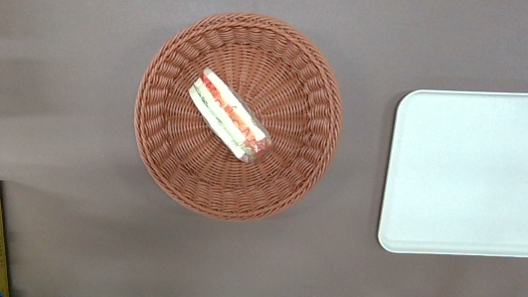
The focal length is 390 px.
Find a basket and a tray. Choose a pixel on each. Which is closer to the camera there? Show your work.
Basket: pixel (267, 62), depth ~ 56.1 cm
Tray: pixel (455, 190), depth ~ 61.8 cm
Compare the depths: 56.1 < 61.8
Answer: basket
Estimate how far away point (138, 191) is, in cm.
63.4
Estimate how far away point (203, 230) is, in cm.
65.0
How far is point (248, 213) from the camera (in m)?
0.586
